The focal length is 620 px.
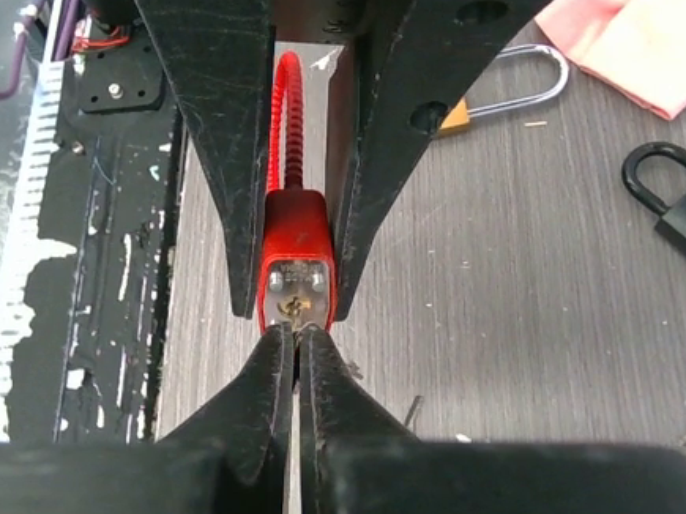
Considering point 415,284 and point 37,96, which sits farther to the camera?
point 37,96

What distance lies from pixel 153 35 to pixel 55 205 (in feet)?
1.307

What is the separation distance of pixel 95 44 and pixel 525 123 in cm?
33.6

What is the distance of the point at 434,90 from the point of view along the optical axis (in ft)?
0.392

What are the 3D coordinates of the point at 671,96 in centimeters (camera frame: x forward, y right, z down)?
(38.6, 19.8, -9.7)

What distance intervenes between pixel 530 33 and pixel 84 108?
0.335m

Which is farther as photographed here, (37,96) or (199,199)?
(37,96)

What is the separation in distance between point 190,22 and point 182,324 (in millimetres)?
333

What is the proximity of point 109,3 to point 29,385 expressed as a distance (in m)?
0.284

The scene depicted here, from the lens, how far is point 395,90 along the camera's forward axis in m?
0.119

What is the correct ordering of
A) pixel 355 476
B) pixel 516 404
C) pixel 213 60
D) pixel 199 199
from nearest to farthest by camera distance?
pixel 355 476 < pixel 213 60 < pixel 516 404 < pixel 199 199

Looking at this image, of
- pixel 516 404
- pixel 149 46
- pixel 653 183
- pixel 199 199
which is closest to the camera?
pixel 516 404

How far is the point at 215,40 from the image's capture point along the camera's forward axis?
10.2 cm

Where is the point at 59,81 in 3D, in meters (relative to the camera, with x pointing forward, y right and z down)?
(0.494, -0.232, -0.144)

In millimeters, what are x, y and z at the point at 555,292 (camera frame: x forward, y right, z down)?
(374, 126, 21)

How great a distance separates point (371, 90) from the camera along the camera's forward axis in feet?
0.400

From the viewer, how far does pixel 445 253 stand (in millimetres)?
393

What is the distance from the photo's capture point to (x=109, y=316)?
0.419 meters

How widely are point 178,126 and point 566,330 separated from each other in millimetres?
306

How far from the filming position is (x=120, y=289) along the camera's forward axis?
425 millimetres

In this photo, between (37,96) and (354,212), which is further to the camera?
(37,96)

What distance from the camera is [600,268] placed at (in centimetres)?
37.4

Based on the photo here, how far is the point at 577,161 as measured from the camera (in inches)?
15.65
